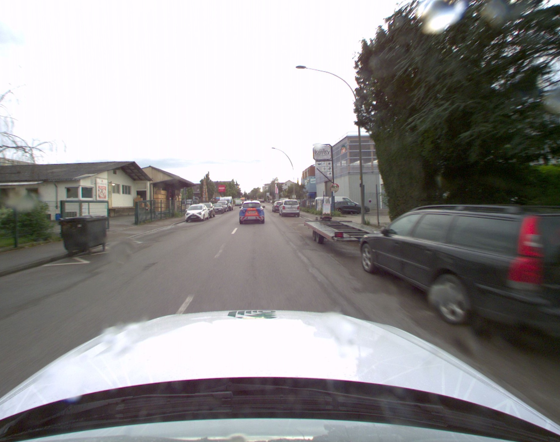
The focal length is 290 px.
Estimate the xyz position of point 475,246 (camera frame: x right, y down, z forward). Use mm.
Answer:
(2136, 259, 3543)

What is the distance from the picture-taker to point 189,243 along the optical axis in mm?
10698

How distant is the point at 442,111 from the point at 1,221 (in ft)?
53.3

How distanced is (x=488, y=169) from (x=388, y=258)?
802 cm

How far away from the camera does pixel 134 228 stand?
17.4 meters

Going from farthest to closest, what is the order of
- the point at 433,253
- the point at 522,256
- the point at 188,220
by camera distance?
the point at 188,220
the point at 433,253
the point at 522,256

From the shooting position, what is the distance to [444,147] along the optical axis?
31.2 feet

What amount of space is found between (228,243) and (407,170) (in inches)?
288

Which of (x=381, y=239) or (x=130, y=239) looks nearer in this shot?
(x=381, y=239)

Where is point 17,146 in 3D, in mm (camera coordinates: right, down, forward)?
(-10534, -2937, 10433)

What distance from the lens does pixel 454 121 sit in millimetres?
10249

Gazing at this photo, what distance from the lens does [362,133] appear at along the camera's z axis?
16441 mm

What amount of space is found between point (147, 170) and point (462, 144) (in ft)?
147

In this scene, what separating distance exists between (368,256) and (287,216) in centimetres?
2189

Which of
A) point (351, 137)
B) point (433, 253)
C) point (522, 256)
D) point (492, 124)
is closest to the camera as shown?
point (522, 256)

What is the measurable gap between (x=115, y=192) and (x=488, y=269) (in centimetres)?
3955

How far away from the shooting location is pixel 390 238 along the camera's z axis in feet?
17.9

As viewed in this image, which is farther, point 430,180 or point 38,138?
point 38,138

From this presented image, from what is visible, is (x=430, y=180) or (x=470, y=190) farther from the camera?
(x=470, y=190)

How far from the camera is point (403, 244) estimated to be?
5030 mm

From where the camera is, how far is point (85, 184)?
2482cm

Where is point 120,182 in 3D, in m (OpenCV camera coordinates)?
(-21.10, -4.96, 36.02)

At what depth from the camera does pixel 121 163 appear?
32.3m
